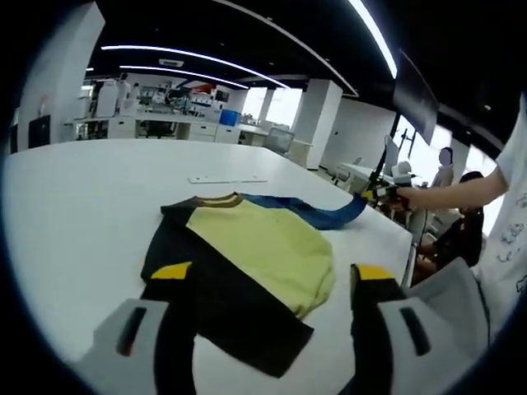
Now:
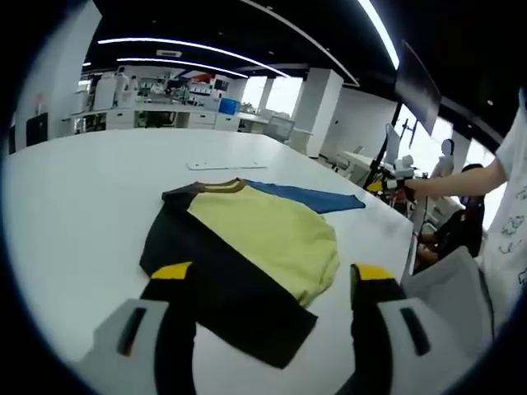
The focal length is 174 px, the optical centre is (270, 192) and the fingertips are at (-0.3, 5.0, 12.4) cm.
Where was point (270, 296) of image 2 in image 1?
[267, 309]
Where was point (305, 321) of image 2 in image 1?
[301, 333]
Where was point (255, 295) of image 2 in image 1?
[252, 307]
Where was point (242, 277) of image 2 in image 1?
[239, 291]
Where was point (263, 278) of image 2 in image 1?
[260, 291]
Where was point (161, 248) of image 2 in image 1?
[161, 262]
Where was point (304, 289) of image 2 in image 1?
[300, 303]
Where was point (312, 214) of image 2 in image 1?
[309, 228]
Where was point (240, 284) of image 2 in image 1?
[238, 297]
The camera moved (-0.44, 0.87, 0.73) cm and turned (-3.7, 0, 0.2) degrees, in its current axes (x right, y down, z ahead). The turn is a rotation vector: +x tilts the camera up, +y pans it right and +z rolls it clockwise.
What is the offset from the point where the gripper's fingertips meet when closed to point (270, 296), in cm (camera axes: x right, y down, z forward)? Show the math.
Match in image 1: (267, 309)
Lens distortion: too large to triangulate
Depth ≈ 17.4 cm
Right of the camera ≈ 0.0 cm
Down from the camera ≈ 12.0 cm
Offset = (right, down, depth) - fingertips = (0.0, 12.0, 17.4) - (-0.3, 5.0, 12.4) = (0.3, 7.0, 5.0) cm
Between the fingers? no
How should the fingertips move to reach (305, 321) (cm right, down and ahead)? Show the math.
Match in image 1: (301, 333)
Lens distortion: too large to triangulate
Depth ≈ 16.8 cm
Right of the camera ≈ 4.4 cm
Down from the camera ≈ 16.0 cm
Offset = (right, down, depth) - fingertips = (4.4, 16.0, 16.8) - (-0.3, 5.0, 12.4) = (4.7, 11.0, 4.4) cm
Between the fingers? no
